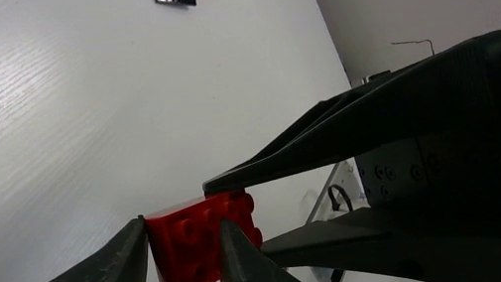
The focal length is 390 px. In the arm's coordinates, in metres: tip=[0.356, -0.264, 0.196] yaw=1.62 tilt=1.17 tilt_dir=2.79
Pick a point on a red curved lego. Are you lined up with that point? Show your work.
Red curved lego: pixel (184, 236)
Going straight down, the gripper lands at: (182, 228)
Gap right in the image ≈ -0.008 m
Gap up in the image ≈ -0.003 m
Image right, in the arm's axes = (cos(yaw), sin(yaw)) = (cos(1.62), sin(1.62)) = (-0.049, 0.999)
Image up, in the arm's axes = (-sin(yaw), cos(yaw)) = (-0.999, -0.049)
Move = gap right × image right + gap up × image up = -0.008 × (-0.049, 0.999) + (-0.003) × (-0.999, -0.049) = (0.003, -0.008) m
New position = tip + move = (0.356, -0.264) + (0.003, -0.008) = (0.359, -0.272) m
Length of the move = √(0.003² + (-0.008)²) = 0.009 m
Lined up (within 0.02 m)? 0.009 < 0.02, so yes
